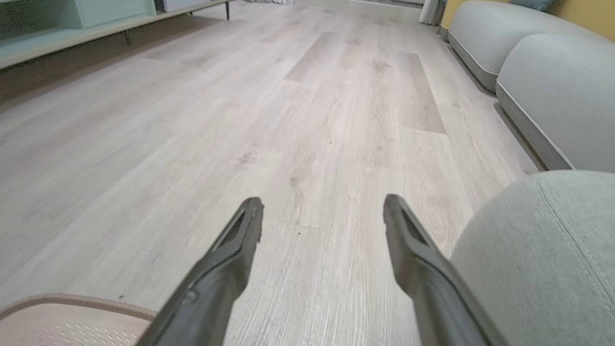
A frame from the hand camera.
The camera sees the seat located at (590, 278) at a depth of 233 millimeters.
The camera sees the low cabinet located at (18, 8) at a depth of 1243 millimeters.
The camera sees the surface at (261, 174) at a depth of 871 millimeters.
